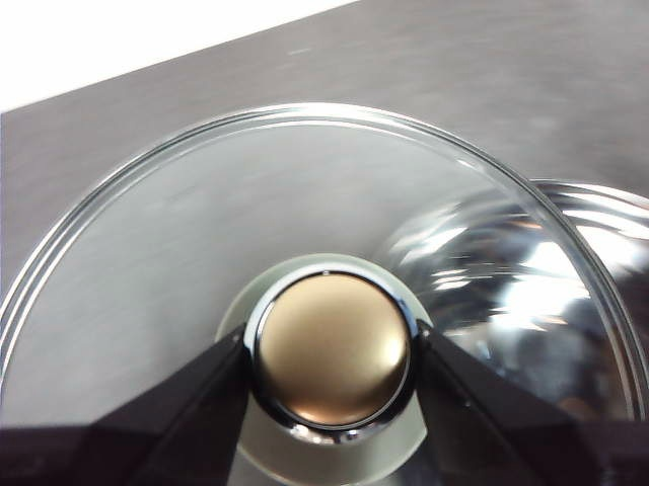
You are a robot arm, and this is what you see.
closer one (point x=66, y=179, point x=562, y=241): point x=562, y=241
point x=68, y=267 distance from viewpoint: 44.5cm
point x=622, y=150 z distance from camera: 47.7cm
point-to-point distance point x=516, y=31–point x=465, y=113: 15.6cm
viewer distance to point x=459, y=404: 9.1cm
